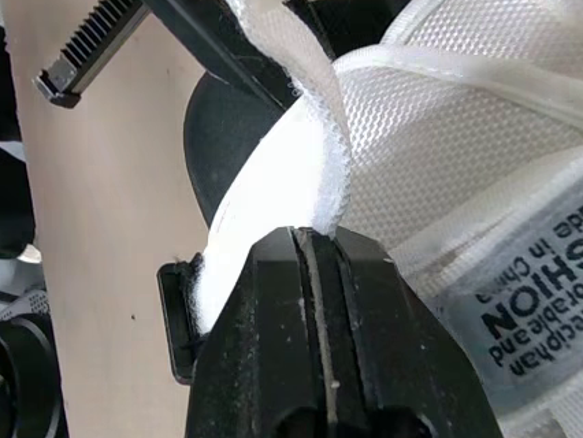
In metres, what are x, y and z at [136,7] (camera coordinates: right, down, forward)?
(-0.044, -0.060, 0.147)

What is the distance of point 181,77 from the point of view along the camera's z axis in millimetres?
192

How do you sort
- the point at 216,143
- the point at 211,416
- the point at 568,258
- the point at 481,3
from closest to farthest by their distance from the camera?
the point at 211,416 < the point at 568,258 < the point at 481,3 < the point at 216,143

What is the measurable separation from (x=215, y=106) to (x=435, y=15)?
0.074m

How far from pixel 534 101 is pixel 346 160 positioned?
0.133 feet

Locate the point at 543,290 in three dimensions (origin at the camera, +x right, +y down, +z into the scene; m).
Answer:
(0.039, 0.011, 0.085)

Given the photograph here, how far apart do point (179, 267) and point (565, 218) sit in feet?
0.286

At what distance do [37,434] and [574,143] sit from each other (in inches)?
12.65

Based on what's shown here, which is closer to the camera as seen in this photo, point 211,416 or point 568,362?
point 211,416

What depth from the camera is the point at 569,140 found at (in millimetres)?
104

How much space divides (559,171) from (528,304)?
0.024m

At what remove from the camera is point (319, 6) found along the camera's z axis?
151 mm

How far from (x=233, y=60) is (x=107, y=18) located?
0.046 meters

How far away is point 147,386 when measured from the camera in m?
0.190

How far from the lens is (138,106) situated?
0.203 meters

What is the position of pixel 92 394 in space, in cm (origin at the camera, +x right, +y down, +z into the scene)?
(-7.6, 6.7, 20.4)

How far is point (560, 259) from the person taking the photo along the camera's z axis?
0.272 ft

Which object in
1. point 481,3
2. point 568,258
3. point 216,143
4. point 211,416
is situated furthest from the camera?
point 216,143

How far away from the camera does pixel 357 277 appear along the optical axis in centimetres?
7.3

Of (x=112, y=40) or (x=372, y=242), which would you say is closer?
(x=372, y=242)

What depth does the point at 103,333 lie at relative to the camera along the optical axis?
20.4 cm

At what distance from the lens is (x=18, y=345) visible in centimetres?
30.7

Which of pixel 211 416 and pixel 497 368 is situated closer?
pixel 211 416
